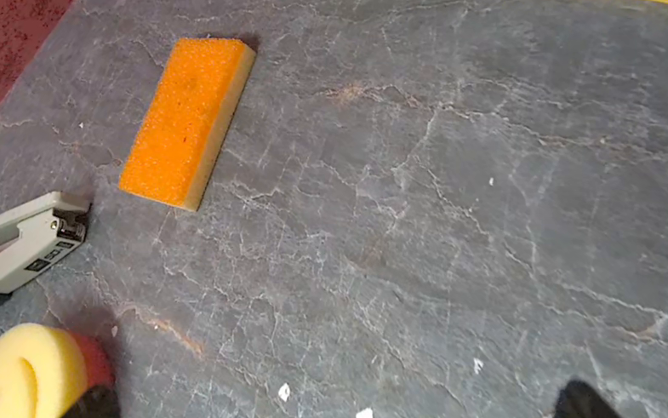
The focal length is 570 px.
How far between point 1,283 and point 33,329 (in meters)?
0.096

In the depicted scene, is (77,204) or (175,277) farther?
(77,204)

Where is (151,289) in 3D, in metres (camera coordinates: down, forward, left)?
(0.047, 0.390, 0.120)

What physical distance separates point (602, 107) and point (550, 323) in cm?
9.8

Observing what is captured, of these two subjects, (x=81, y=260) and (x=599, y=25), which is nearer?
(x=599, y=25)

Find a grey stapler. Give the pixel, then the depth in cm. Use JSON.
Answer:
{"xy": [13, 248], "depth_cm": 44.1}

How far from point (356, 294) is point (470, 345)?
0.209 feet

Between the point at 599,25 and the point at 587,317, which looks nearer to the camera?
the point at 587,317

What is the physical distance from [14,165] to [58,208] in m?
0.141

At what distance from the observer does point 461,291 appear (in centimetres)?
28.4

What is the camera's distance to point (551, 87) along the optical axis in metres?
0.288

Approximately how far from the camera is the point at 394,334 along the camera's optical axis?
11.65 inches

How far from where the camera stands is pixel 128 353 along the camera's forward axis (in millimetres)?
383

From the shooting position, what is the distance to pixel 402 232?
309 millimetres

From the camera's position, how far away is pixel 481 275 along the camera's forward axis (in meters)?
0.281

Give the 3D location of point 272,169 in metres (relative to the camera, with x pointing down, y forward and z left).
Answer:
(-0.025, 0.368, 0.039)

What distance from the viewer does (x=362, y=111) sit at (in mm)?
345

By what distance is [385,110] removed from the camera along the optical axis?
1.105ft
